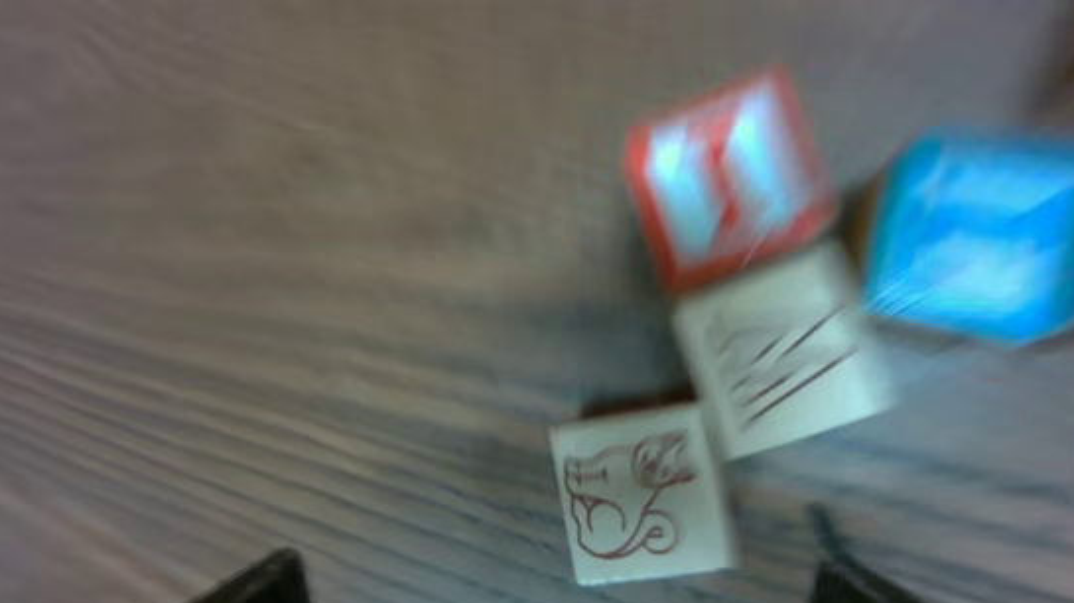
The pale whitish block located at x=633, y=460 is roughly 30 mm across.
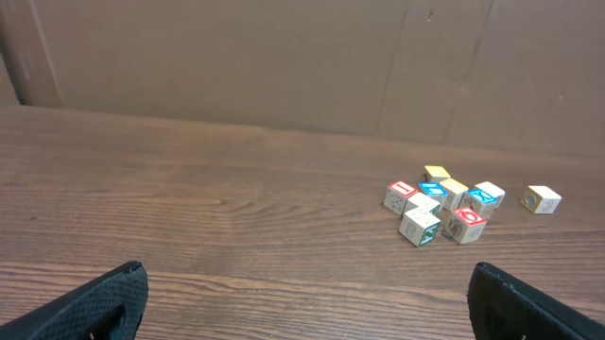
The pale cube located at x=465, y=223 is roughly 40 mm across.
